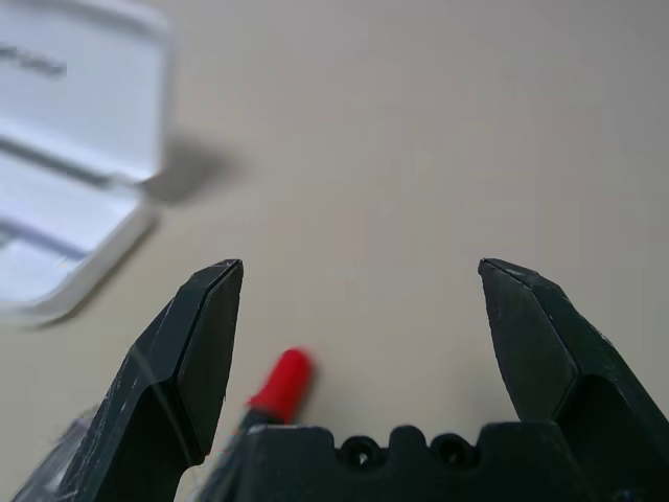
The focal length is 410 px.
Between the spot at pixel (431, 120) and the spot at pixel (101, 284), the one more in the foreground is the spot at pixel (101, 284).
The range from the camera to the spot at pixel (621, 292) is 23.8 centimeters.
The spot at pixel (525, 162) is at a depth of 31.0 centimeters.
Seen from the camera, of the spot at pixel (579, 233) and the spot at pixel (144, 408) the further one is the spot at pixel (579, 233).
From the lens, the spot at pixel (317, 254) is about 23.2 centimeters away.
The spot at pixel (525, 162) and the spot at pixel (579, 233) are 7.3 centimeters apart.
